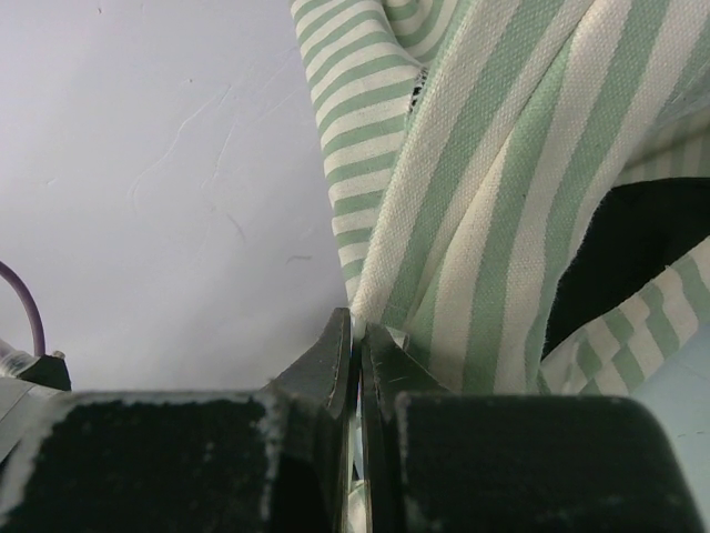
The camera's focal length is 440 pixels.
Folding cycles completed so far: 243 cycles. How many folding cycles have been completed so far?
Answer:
243 cycles
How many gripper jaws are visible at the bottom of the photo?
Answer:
Two jaws
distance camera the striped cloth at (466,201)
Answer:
12.9 cm
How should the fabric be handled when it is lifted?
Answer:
Grip it firmly by a fold and lift it slowly so that it does not snag or slip.
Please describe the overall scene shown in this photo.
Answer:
A dark two-jawed gripper is positioned at a piece of green and cream striped fabric, which lies bunched up on a pale, lightly marked surface. A dark area is visible among the folds on the right, and part of a purple cable appears at the left edge.
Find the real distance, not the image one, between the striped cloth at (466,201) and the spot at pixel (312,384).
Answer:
7.4 cm
